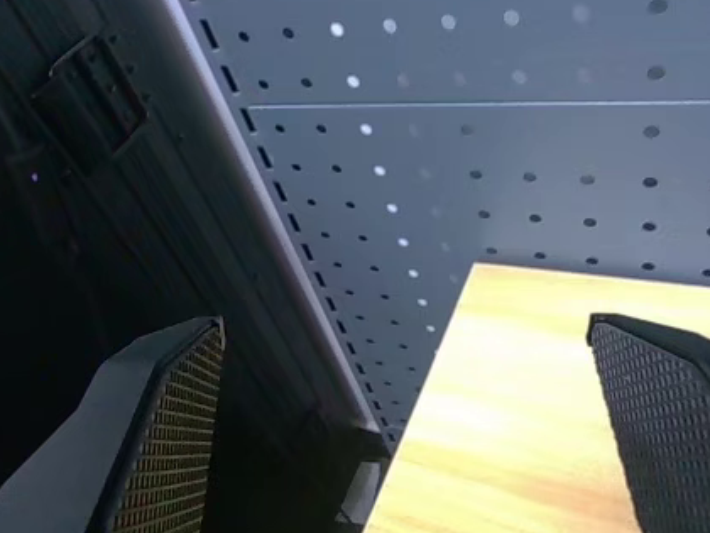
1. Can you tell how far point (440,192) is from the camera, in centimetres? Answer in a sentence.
From where the picture was taken, point (440,192) is about 36.8 centimetres away.
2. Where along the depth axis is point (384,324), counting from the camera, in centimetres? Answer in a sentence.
The z-distance from the camera to point (384,324) is 52.9 centimetres.
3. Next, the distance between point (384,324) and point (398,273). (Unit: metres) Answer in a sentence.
Point (398,273) lies at a distance from point (384,324) of about 0.082 metres.
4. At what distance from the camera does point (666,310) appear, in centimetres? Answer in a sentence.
Seen from the camera, point (666,310) lies at a depth of 31.3 centimetres.
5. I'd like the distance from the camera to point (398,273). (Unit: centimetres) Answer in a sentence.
Point (398,273) is at a depth of 45.9 centimetres.
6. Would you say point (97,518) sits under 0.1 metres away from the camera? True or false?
True.
